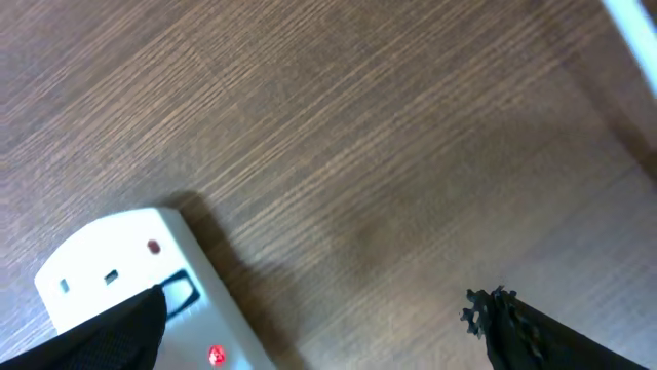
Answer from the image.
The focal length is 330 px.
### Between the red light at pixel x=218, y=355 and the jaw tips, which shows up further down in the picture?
the red light at pixel x=218, y=355

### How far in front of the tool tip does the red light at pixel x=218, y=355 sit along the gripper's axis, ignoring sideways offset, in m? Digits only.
0.022

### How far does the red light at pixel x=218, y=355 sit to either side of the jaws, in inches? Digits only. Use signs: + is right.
-1.7

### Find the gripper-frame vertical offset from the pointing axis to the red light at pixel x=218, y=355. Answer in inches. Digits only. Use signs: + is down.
1.9

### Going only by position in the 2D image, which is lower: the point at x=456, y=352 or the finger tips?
the point at x=456, y=352

